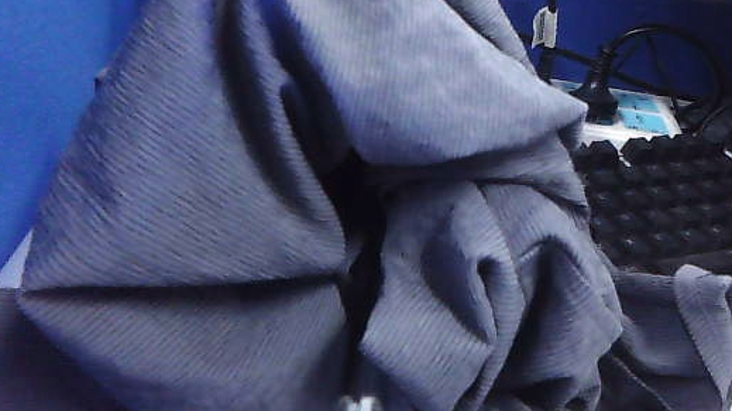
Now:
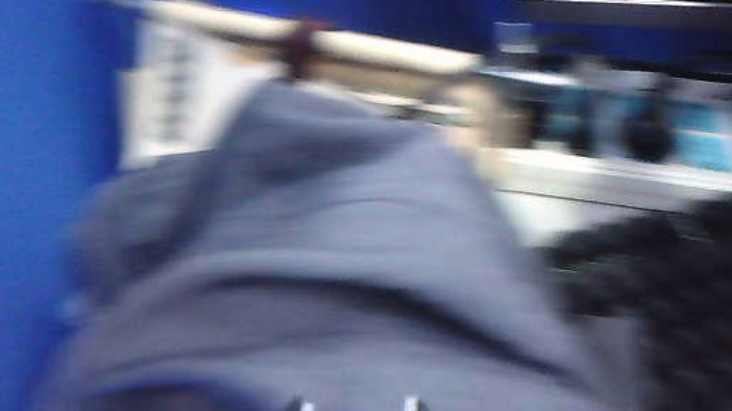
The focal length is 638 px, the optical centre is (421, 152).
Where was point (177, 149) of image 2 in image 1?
hidden
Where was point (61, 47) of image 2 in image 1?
out of view
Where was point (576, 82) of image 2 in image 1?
[538, 39]
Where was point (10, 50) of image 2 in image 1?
out of view
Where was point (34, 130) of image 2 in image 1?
out of view
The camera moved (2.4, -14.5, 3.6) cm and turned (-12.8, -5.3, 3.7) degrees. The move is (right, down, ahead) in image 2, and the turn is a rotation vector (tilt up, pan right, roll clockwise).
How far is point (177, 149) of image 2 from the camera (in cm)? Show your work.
Match in image 1: hidden, so can't triangulate
Depth ≈ 33.9 cm
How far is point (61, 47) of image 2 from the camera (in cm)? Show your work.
Match in image 1: out of view, so can't triangulate
Depth ≈ 32.4 cm
